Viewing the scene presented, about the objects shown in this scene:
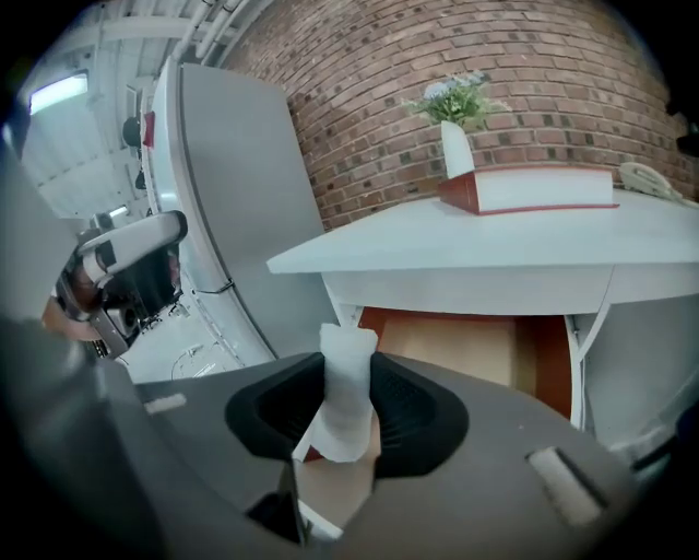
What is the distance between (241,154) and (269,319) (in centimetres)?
56.8

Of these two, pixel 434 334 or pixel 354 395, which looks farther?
pixel 434 334

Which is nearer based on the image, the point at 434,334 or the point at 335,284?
the point at 335,284

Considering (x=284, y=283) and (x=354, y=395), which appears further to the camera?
(x=284, y=283)

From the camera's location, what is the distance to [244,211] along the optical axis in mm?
449

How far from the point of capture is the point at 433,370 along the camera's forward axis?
0.069 m

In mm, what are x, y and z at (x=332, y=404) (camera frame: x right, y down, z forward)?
(-12, 88, 97)

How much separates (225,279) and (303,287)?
1.011 feet

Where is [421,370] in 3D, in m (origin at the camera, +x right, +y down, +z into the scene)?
(0.035, 0.046, 0.071)

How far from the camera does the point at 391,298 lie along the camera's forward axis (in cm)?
17.9

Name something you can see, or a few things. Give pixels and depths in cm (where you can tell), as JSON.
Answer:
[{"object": "desk", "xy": [471, 249], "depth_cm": 7.0}, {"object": "brick wall", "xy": [437, 67]}, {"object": "red book", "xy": [523, 188]}, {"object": "open drawer", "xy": [471, 342], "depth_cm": 23.0}]

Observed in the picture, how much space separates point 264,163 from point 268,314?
0.545 meters

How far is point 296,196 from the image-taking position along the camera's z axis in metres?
0.641

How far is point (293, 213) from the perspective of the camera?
2.053 feet

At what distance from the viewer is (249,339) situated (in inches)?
17.81

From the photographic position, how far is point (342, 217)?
79.1 centimetres

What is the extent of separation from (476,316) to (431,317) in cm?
8.2

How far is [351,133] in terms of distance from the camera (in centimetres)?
57.1
